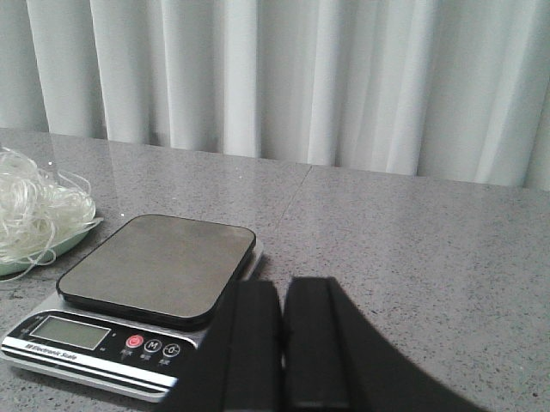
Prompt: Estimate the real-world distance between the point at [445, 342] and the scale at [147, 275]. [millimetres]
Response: 252 millimetres

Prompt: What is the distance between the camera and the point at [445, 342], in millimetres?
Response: 347 millimetres

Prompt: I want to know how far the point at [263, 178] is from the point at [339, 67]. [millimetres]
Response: 215 millimetres

